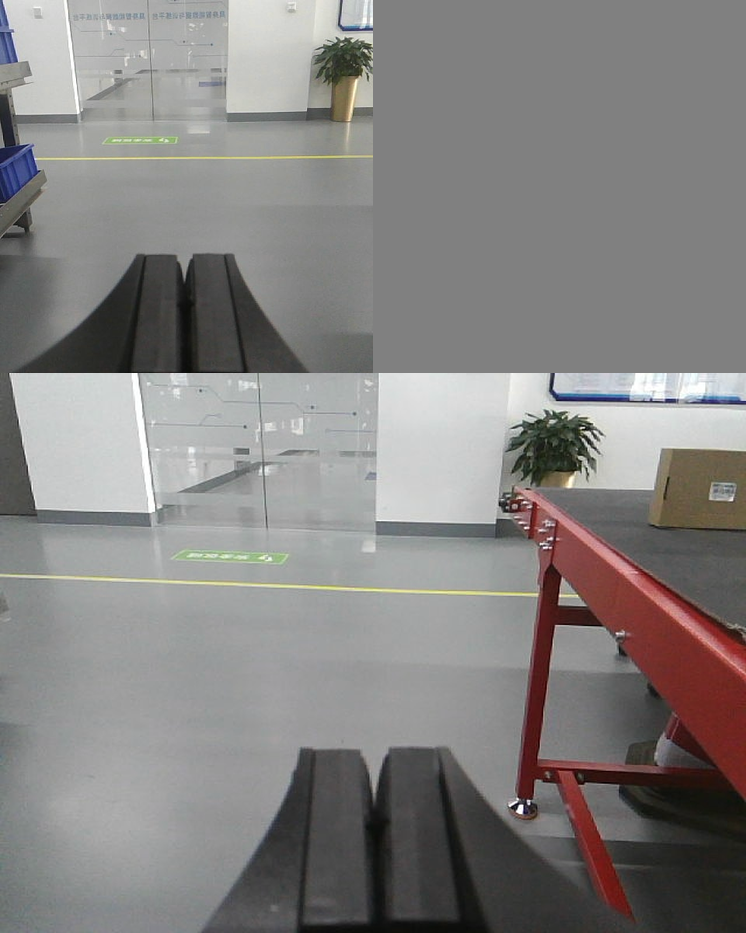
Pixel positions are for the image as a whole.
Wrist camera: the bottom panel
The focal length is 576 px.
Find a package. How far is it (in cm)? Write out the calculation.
Position in the image: (699, 488)
Endpoints: (696, 528), (698, 449)
Size in the image = √((698 − 696)² + (528 − 449)²) = 79 px
True size ≈ 15.4 cm
Distance from the camera = focal length × true size / size in the image = 576 × 15.4 / 79 = 112.3 cm
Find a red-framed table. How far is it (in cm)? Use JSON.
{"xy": [606, 571], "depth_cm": 93.3}
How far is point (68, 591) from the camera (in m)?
3.03
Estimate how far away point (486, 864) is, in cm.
8.2
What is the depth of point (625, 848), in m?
1.39
